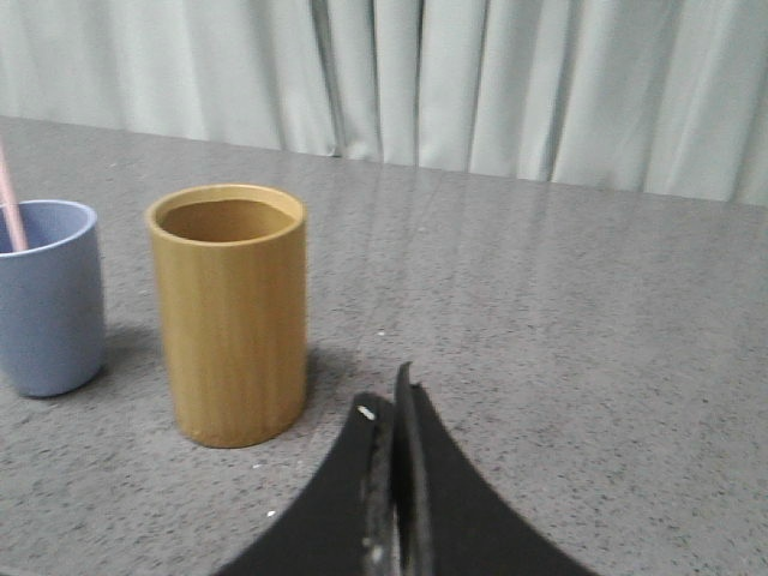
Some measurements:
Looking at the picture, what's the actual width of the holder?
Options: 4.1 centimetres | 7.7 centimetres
7.7 centimetres
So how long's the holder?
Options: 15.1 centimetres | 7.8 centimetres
15.1 centimetres
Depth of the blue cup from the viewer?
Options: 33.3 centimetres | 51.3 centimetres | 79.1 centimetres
33.3 centimetres
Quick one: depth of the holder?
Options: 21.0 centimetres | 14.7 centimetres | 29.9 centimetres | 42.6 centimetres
29.9 centimetres
